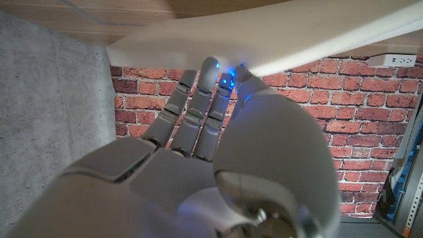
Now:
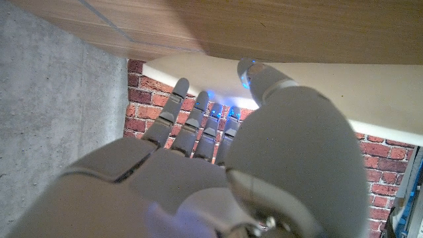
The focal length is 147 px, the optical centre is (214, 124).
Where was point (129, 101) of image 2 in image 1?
[116, 92]
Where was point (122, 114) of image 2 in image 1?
[111, 107]
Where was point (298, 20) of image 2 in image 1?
out of view
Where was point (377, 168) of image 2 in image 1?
[377, 132]
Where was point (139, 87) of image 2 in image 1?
[123, 76]
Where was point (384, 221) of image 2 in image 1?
[383, 182]
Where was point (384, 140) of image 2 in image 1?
[385, 103]
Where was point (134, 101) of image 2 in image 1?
[120, 92]
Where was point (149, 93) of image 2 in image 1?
[135, 81]
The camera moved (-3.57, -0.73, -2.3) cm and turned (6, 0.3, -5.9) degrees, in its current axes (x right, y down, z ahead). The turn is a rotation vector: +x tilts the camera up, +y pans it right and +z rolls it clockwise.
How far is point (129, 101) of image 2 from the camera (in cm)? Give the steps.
In image 1: (116, 92)
Lens distortion: small
With the camera's turn undone = (116, 92) rotated by (-6, -0.3, 5.9) degrees = (120, 98)
Shift in x = 120 - 129 = -9 px, too small to triangulate
Depth ≈ 74.1 cm
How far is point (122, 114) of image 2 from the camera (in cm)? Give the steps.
In image 1: (111, 107)
Lens distortion: small
With the camera's turn undone = (111, 107) rotated by (-6, -0.3, 5.9) degrees = (112, 112)
Shift in x = 112 - 122 = -10 px
Pixels from centre = 112 - 214 = -102 px
Depth = (focal length × move right - pixels from centre × move ahead) / shift = (147 × (-3.57) - (-102) × (-2.3)) / (-10) = (-524.79 - 234.6) / (-10) = -759.39 / (-10) = 75.9 cm
